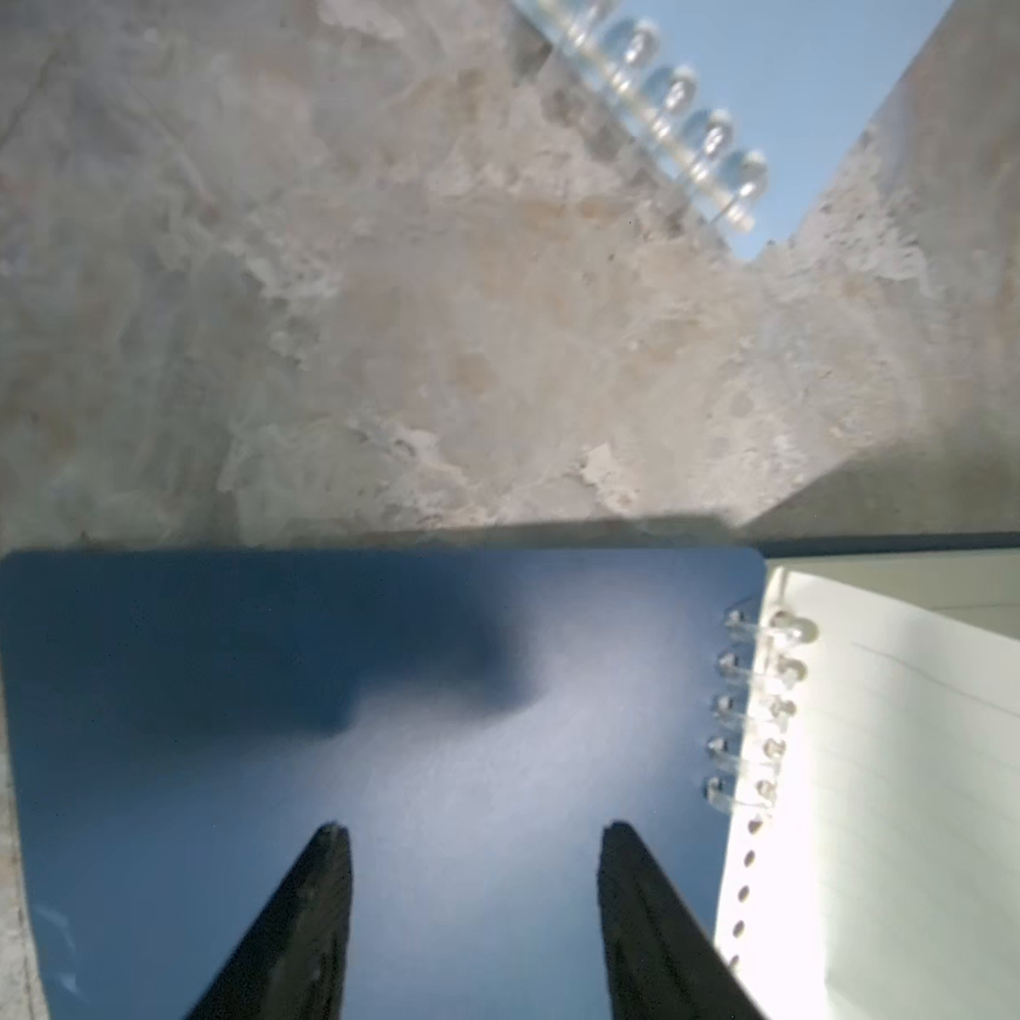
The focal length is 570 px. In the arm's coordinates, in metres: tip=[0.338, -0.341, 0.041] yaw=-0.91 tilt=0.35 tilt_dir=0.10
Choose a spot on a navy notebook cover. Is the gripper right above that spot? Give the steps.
Navy notebook cover: pixel (458, 703)
Going straight down, the gripper lands at: (448, 736)
Error right in the picture: about 0.002 m
Error up in the picture: about 0.007 m
Picture right, in the arm's axes = (cos(yaw), sin(yaw)) = (cos(-0.91), sin(-0.91)) = (0.614, -0.790)
Picture up, in the arm's axes = (-sin(yaw), cos(yaw)) = (0.790, 0.614)
Move = error right * picture right + error up * picture up = 0.002 * (0.614, -0.790) + 0.007 * (0.790, 0.614) = (0.007, 0.003) m
New position = tip + move = (0.338, -0.341) + (0.007, 0.003) = (0.345, -0.338) m
Length of the move = sqrt(0.007^2 + 0.003^2) = 0.008 m
Lined up (within 0.02 m)? 0.008 < 0.02, so yes
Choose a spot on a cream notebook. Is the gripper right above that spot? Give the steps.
Cream notebook: pixel (990, 798)
Going straight down, the gripper lands at: (448, 736)
Error right in the picture: about 0.112 m
Error up in the picture: about -0.011 m
Picture right, in the arm's axes = (cos(yaw), sin(yaw)) = (cos(-0.91), sin(-0.91)) = (0.614, -0.790)
Picture up, in the arm's axes = (-sin(yaw), cos(yaw)) = (0.790, 0.614)
Move = error right * picture right + error up * picture up = 0.112 * (0.614, -0.790) + (-0.011) * (0.790, 0.614) = (0.060, -0.095) m
New position = tip + move = (0.338, -0.341) + (0.060, -0.095) = (0.398, -0.436) m
Length of the move = sqrt(0.060^2 + (-0.095)^2) = 0.112 m
Lined up (within 0.02 m)? 0.112 >= 0.02, so no
